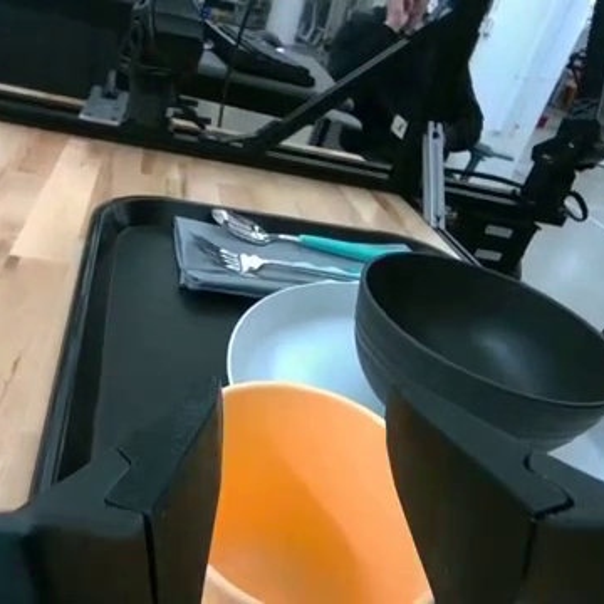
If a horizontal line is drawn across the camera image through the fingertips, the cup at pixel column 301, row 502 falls below it.
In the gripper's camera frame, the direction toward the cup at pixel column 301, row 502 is down.
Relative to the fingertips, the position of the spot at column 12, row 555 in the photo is lower.
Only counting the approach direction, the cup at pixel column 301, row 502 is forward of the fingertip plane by 82 mm.
